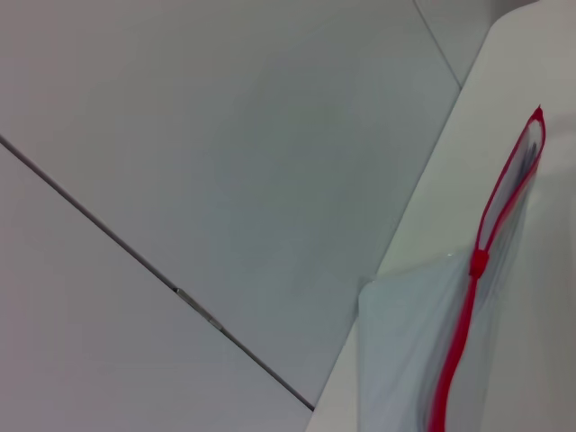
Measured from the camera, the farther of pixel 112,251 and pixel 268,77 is pixel 268,77.
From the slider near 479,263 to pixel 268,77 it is 21.9 cm.
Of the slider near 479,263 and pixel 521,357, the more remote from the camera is the slider near 479,263.
